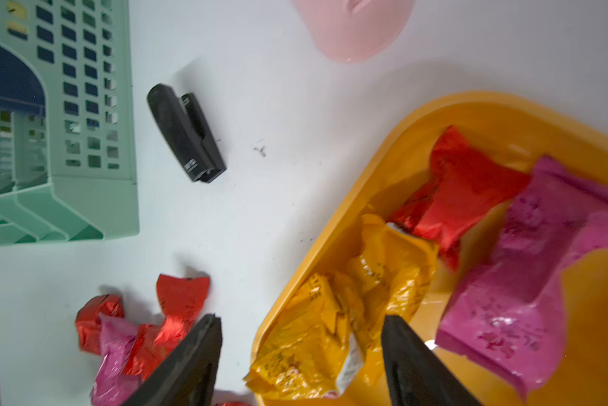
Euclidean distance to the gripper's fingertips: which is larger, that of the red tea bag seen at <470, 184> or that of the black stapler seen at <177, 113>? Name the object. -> the black stapler
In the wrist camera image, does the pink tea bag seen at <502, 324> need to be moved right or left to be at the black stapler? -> left
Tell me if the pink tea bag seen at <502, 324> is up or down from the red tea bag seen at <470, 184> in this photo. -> down
